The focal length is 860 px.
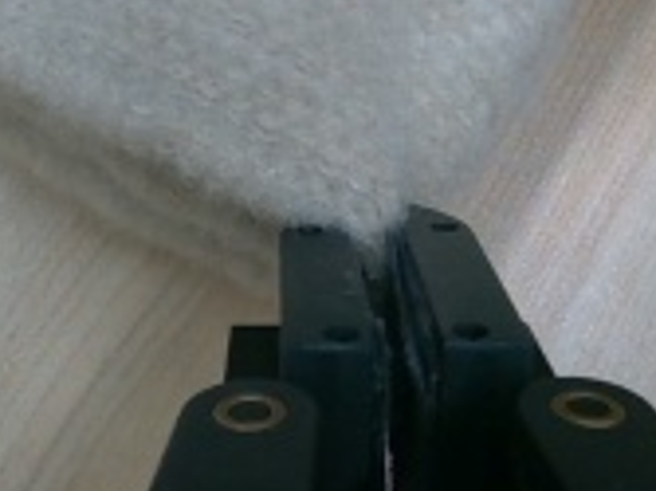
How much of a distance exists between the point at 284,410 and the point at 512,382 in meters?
0.022

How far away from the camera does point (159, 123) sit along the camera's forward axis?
10.9cm

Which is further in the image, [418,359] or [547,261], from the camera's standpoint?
[547,261]

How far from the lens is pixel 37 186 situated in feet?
0.417

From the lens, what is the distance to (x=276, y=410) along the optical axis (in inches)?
3.00

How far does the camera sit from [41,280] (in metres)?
0.125

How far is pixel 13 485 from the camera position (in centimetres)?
11.9

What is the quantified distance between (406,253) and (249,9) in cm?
3.8

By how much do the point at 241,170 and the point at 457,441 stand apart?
45mm

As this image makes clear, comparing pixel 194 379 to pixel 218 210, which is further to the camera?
pixel 194 379

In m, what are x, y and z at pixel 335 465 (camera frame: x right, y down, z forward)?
(0.001, 0.022, 0.083)

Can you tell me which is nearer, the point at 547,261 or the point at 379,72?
the point at 379,72

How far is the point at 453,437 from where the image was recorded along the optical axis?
3.23 inches

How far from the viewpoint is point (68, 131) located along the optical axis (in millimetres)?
113

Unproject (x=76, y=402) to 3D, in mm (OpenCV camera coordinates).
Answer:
(-37, 23, 123)

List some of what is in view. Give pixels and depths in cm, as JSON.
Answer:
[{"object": "cream cuff", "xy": [229, 1], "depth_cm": 11.1}]

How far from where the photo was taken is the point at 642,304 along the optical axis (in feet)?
0.449
